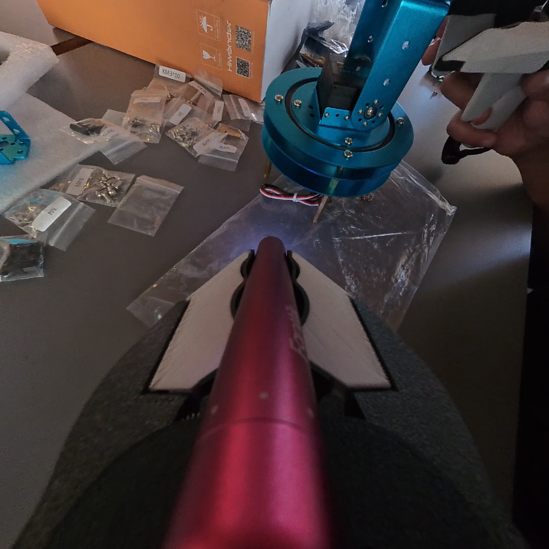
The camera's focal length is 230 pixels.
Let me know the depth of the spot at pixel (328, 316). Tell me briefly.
The spot at pixel (328, 316) appears at a camera distance of 8.6 cm.
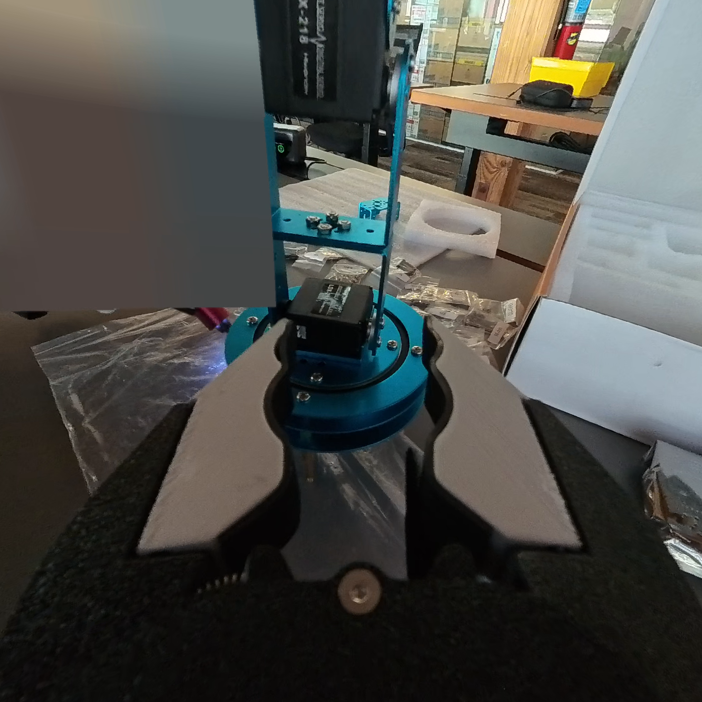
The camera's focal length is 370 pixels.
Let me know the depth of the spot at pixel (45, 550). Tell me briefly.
The spot at pixel (45, 550) appears at a camera distance of 19.6 cm.
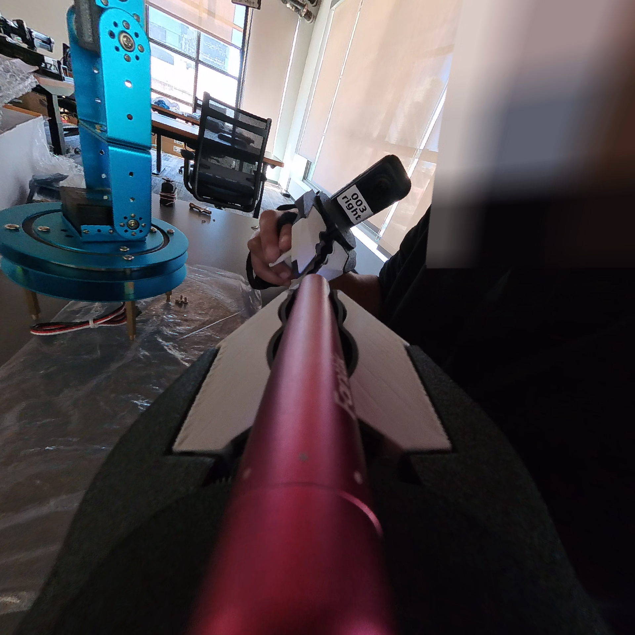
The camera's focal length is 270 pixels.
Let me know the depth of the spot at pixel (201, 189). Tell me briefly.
The spot at pixel (201, 189) appears at a camera distance of 200.1 cm.
